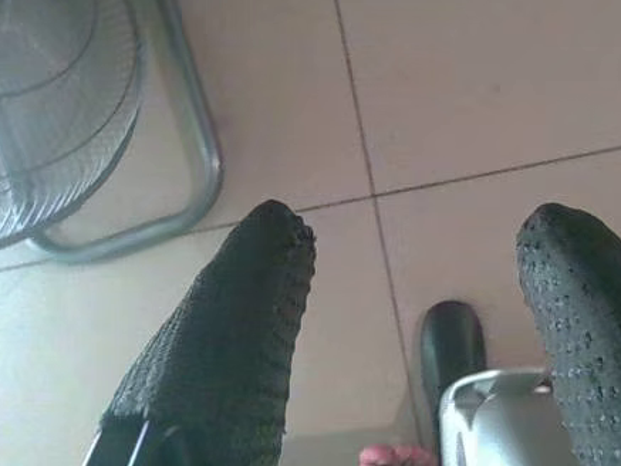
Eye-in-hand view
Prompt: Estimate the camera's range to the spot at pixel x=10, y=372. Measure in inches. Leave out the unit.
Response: 28.8

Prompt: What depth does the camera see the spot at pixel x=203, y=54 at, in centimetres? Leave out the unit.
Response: 70.6

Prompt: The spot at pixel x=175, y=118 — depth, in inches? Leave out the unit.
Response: 27.6

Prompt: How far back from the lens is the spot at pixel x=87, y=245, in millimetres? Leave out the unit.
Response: 717

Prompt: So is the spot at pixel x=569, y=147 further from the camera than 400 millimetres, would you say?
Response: Yes

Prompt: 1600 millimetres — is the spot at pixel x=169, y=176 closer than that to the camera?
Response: Yes

